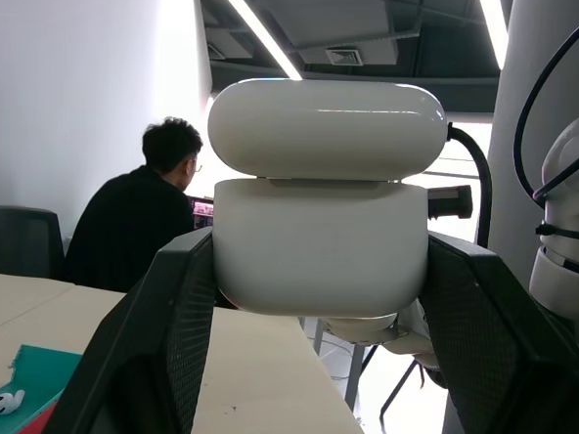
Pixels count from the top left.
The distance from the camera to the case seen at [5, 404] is 29.6cm.
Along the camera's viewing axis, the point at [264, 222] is 8.6cm out.
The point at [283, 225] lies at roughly 8.6cm from the camera.
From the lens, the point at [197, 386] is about 7.6cm away.
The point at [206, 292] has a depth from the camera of 8.3cm.
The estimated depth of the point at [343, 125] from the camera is 7.7cm.
